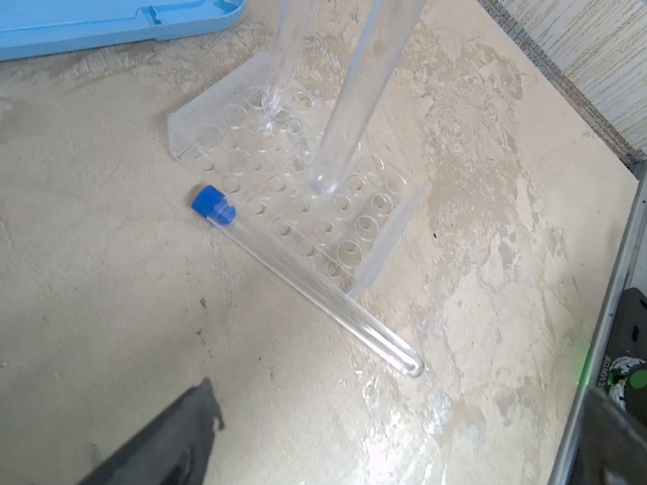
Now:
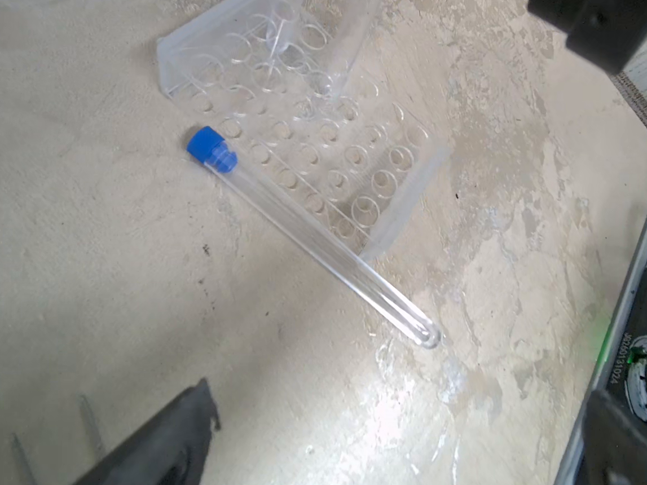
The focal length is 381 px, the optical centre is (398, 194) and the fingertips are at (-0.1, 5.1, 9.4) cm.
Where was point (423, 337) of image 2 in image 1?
[409, 367]
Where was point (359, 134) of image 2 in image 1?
[344, 184]
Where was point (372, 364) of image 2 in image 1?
[359, 400]
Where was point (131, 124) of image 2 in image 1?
[134, 194]
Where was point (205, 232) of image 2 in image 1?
[202, 286]
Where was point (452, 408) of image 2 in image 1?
[437, 438]
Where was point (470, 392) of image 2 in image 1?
[454, 422]
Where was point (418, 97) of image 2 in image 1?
[395, 147]
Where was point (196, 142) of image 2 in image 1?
[199, 199]
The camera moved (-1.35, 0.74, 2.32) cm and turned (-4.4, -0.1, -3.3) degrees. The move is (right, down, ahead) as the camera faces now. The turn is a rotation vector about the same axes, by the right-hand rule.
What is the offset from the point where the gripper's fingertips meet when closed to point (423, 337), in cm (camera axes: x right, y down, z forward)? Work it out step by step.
Match in image 1: (409, 367)
Lens distortion: small
Corrected for the turn = (409, 367) rotated by (4.4, 0.1, 3.3) degrees = (400, 333)
Parallax in x = 400 - 423 = -23 px
Pixels from centre = 400 - 398 = 2 px
Depth = (focal length * move right - pixels from centre * move ahead) / parallax = (381 * (-1.35) - 2 * 2.32) / (-23) = (-514.35 - 4.64) / (-23) = -518.99 / (-23) = 22.6 cm
Right of the camera: about 1.5 cm
Down from the camera: about 7.9 cm
From the fingertips = (right, down, depth) - fingertips = (1.5, 7.9, 22.6) - (-0.1, 5.1, 9.4) = (1.6, 2.8, 13.2) cm
Is that point where the fingertips would close? no
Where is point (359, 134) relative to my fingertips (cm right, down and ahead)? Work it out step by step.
Match in image 1: (344, 184)
Lens distortion: small, but non-square pixels can throw off triangulation
Depth: about 24.0 cm
Right of the camera: about -2.4 cm
Down from the camera: about -3.6 cm
From the fingertips = (right, down, depth) - fingertips = (-2.4, -3.6, 24.0) - (-0.1, 5.1, 9.4) = (-2.3, -8.7, 14.6) cm
Is that point where the fingertips would close? no
